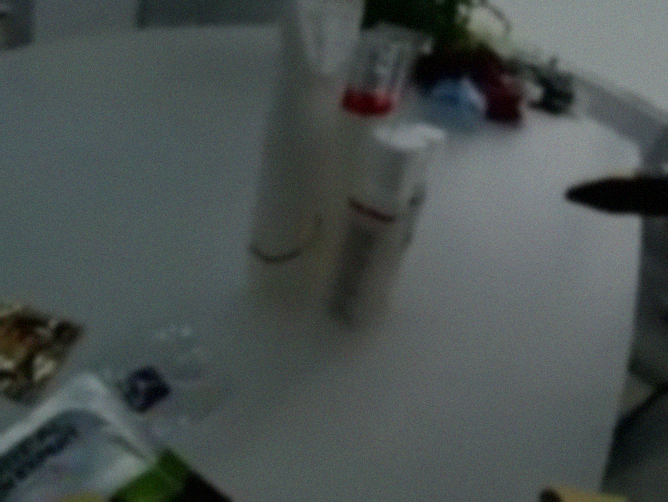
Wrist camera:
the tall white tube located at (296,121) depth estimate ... 9.1 inches.
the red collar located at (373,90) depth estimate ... 10.7 inches.
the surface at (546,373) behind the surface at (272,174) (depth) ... 1.9 inches.
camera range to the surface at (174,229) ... 13.4 inches.
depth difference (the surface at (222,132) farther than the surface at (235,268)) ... 7.9 inches.
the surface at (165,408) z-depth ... 8.3 inches.
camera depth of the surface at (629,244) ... 22.0 inches.
